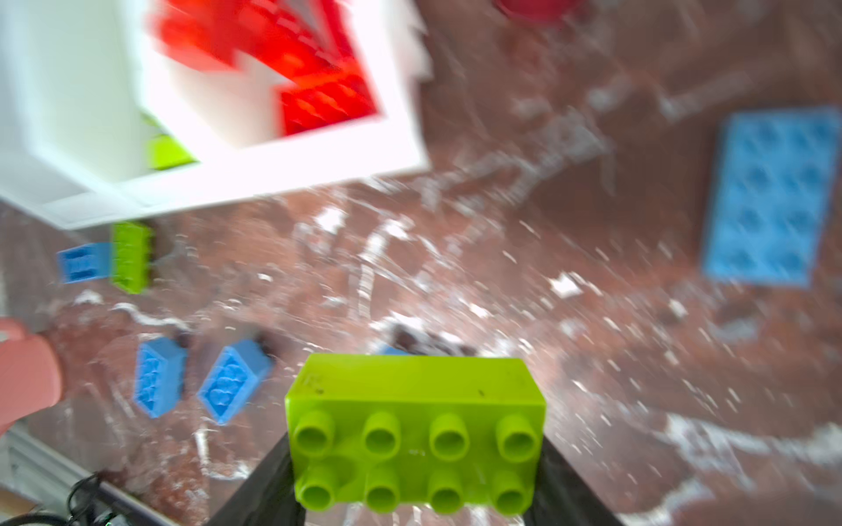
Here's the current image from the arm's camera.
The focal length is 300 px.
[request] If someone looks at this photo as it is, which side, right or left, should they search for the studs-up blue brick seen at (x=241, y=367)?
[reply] left
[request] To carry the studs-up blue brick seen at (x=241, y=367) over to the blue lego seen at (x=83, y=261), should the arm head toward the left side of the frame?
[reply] yes
